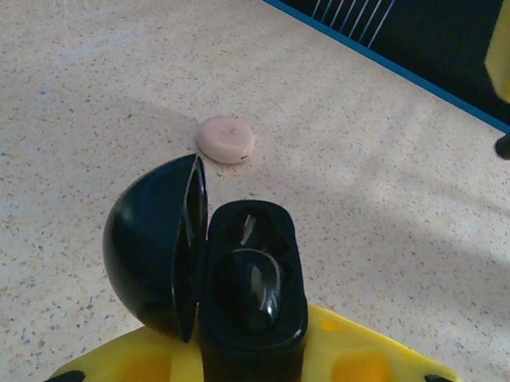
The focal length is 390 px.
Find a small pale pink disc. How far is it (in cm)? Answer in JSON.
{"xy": [224, 137], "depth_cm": 32.5}
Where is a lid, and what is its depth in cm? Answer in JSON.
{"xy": [158, 221], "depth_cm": 6.7}
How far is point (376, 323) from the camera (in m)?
0.265
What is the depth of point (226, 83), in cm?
42.4
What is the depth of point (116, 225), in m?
0.068
